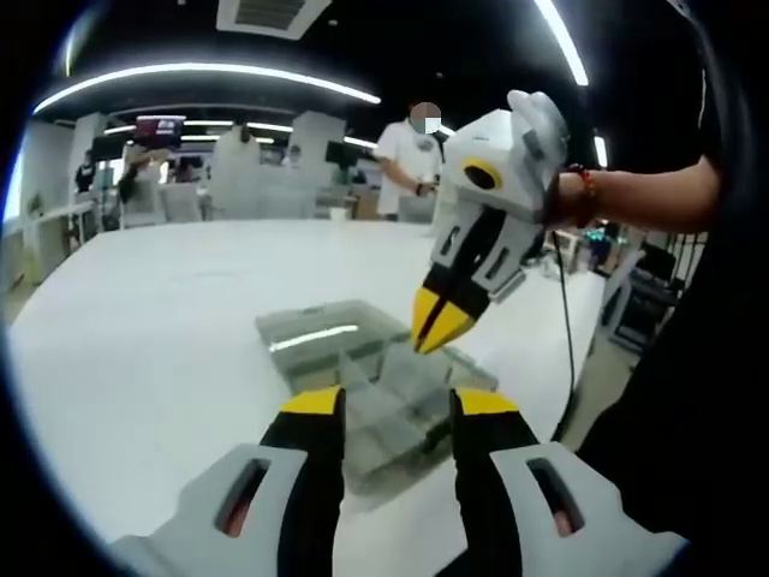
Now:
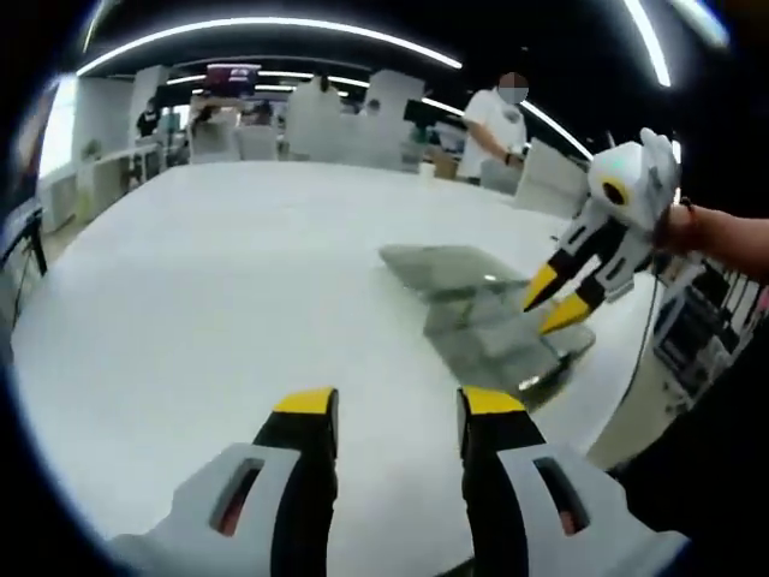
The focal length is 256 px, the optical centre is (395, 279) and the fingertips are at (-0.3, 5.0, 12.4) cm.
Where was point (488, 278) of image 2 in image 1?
[393, 328]
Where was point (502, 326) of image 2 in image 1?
[412, 372]
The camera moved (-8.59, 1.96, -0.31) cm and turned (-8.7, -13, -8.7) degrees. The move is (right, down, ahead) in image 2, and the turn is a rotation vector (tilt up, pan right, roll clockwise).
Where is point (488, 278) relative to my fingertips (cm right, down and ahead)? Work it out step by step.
Match in image 1: (393, 328)
Lens distortion: too large to triangulate
Depth by eye: about 33.5 cm
Right of the camera: about 12.8 cm
Down from the camera: about -0.2 cm
From the fingertips = (right, down, depth) - fingertips = (12.8, -0.2, 33.5) - (-0.3, 5.0, 12.4) = (13.1, -5.2, 21.1) cm
Is that point where the fingertips would close? no
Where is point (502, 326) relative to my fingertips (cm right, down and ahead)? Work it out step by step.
Match in image 1: (412, 372)
Lens distortion: too large to triangulate
Depth by eye: about 27.9 cm
Right of the camera: about 12.7 cm
Down from the camera: about 5.5 cm
From the fingertips = (right, down, depth) - fingertips = (12.7, 5.5, 27.9) - (-0.3, 5.0, 12.4) = (13.0, 0.5, 15.5) cm
Is that point where the fingertips would close? no
